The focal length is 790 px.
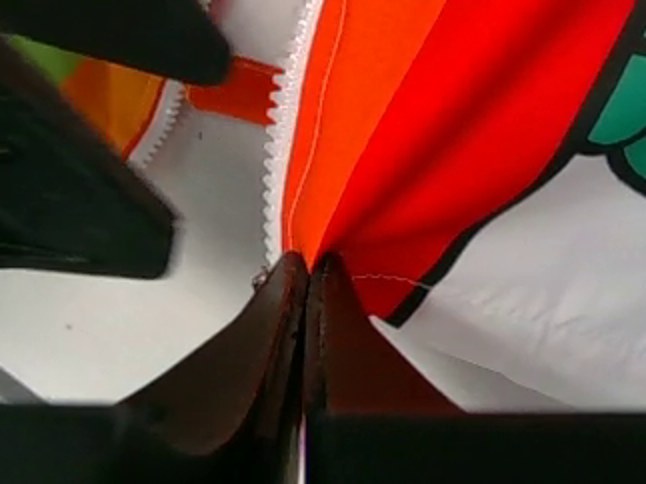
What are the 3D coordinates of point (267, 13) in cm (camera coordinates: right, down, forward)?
(-1.8, -7.3, 24.5)

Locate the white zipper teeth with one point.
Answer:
[303,53]

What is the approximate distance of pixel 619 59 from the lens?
168 millimetres

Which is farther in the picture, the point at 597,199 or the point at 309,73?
the point at 597,199

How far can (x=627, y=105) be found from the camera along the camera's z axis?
17.4 centimetres

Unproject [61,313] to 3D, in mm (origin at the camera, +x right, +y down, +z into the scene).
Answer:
(-104, 28, 318)

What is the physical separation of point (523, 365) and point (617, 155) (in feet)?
0.194

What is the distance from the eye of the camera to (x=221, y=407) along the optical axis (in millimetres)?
79

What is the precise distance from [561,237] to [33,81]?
4.92 inches

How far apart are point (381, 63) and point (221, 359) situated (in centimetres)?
7.3

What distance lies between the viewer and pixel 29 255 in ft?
0.463

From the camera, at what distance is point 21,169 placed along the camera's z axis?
0.133m

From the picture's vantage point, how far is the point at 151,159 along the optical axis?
28.6 centimetres

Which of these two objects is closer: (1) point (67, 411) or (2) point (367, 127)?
(1) point (67, 411)

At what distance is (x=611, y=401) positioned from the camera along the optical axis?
209 millimetres

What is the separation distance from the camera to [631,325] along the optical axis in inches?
7.91

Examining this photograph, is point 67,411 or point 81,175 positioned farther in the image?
point 81,175

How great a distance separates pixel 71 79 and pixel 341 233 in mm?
160
